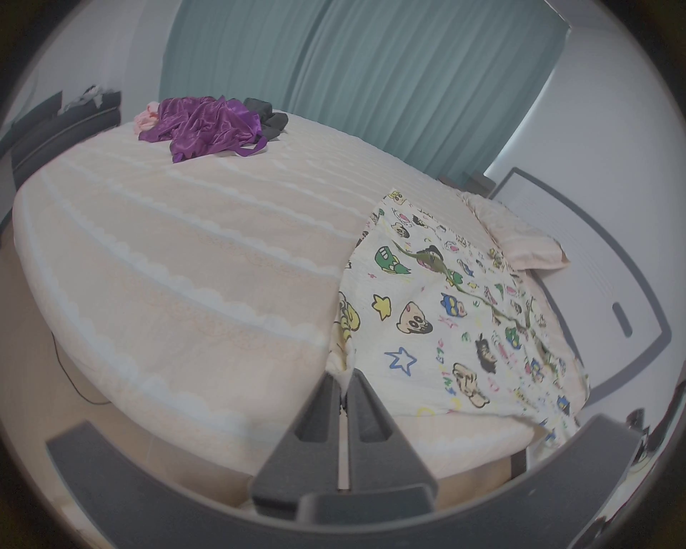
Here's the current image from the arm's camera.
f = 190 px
which one closer to camera, the spot at pixel (213, 376) or the spot at pixel (389, 278)?
Answer: the spot at pixel (213, 376)
How far does the camera sit from the spot at pixel (281, 205)?
Answer: 243 mm
how far apart the spot at pixel (281, 205) and the spot at pixel (389, 278)
Answer: 176 mm
Compute the norm of the vector from the spot at pixel (295, 263) to the spot at pixel (213, 376).
Answer: 125 mm
